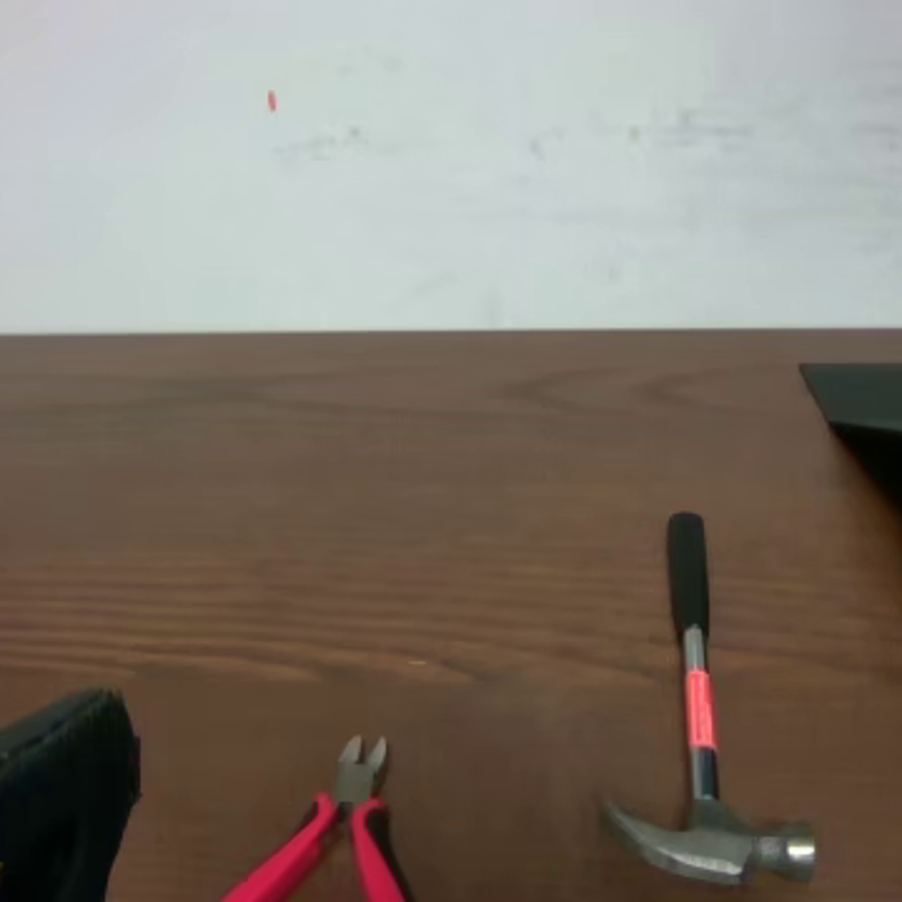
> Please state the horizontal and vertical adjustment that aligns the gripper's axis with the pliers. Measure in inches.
It needs 2.3 inches to the left and 5.8 inches down.
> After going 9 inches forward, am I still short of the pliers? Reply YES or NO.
NO.
